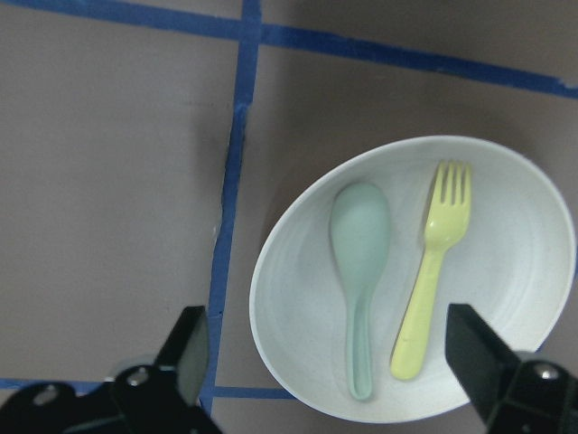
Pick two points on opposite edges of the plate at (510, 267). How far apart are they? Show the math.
Actual span ~ 19.3 cm
Opposite edges: (276, 378), (545, 175)
Span in the image = sqrt((545 - 276)**2 + (378 - 175)**2) = 337 px
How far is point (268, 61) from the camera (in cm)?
21.6
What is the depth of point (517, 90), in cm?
23.9
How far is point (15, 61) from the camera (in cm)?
20.2
